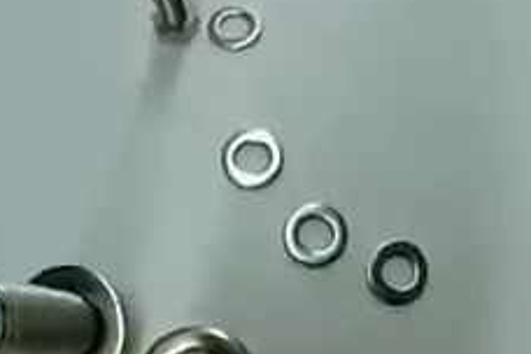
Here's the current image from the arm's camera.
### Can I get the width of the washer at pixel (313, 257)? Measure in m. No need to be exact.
Around 0.02 metres, I'd say.

